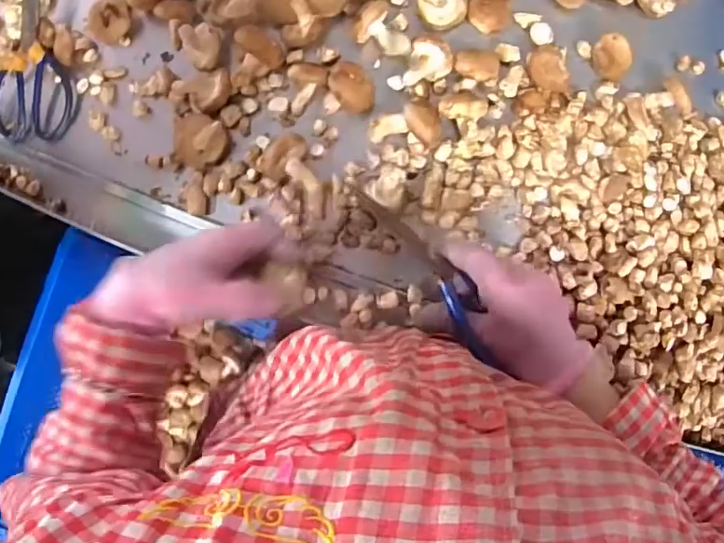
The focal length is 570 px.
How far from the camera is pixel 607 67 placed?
48.9 centimetres

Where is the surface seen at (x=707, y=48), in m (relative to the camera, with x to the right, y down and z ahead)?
(0.388, -0.214, 0.503)

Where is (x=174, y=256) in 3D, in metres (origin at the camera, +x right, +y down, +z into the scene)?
(-0.124, -0.009, 0.365)

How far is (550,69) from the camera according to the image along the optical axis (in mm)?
480

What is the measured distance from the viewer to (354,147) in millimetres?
531

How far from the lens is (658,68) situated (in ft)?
1.665

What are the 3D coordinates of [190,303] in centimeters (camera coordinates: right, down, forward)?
(-11.3, 2.3, 36.9)

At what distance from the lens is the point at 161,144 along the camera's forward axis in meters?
0.534

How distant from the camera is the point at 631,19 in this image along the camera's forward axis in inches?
19.93

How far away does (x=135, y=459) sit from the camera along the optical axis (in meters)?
0.378

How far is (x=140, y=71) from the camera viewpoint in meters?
0.525

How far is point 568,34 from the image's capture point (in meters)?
0.511

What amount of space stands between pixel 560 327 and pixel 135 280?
0.295 meters
